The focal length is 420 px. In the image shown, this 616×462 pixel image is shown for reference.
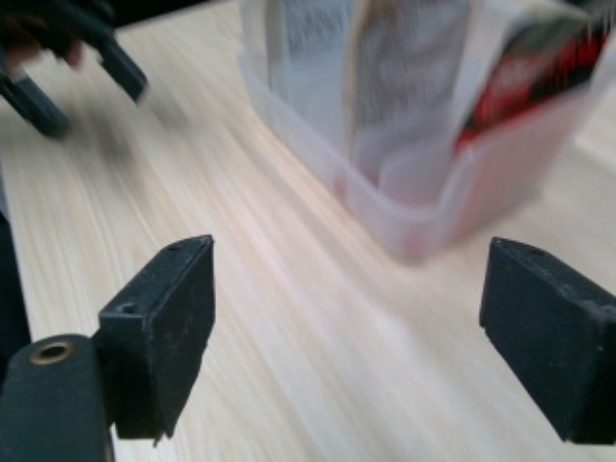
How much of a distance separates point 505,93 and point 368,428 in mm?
164

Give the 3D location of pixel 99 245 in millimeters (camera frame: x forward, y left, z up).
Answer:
(278, 139, -10)

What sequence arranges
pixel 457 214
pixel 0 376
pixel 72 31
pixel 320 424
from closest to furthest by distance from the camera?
pixel 320 424 → pixel 457 214 → pixel 0 376 → pixel 72 31

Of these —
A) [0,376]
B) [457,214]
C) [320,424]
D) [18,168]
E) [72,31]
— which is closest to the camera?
[320,424]

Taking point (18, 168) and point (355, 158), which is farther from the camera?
point (18, 168)

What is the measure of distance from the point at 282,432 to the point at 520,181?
199 mm

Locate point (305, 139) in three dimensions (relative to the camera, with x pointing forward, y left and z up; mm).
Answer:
(281, 2, 61)

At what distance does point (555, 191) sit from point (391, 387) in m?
0.18

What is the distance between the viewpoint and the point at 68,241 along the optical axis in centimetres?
28.1

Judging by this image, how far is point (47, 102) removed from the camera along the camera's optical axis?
258 millimetres

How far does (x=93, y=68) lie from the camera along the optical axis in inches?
17.52

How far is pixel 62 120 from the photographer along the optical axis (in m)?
0.26

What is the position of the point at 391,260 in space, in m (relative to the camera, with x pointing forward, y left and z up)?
(0.255, -0.051, -0.018)

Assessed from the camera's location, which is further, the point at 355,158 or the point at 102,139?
the point at 102,139

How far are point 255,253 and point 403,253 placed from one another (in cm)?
9.2

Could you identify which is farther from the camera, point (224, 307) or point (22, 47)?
point (22, 47)

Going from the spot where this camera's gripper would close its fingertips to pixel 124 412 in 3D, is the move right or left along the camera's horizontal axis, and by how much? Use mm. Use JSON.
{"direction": "left", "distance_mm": 39}

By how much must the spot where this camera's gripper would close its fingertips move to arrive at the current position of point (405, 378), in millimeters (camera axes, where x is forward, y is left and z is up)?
(96, -40, -67)

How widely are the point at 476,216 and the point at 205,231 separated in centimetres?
17.3

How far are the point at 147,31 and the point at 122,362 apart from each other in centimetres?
53.1

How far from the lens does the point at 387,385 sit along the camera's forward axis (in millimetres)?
206

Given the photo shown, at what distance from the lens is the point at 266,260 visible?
0.26 meters

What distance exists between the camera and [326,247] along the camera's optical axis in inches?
10.42

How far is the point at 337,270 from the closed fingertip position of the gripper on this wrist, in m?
0.14

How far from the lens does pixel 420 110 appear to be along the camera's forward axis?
233 mm

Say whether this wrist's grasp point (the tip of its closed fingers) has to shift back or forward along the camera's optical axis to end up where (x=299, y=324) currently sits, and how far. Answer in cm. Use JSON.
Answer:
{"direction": "forward", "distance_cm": 11.9}

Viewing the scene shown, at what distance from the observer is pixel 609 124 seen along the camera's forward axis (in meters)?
0.33
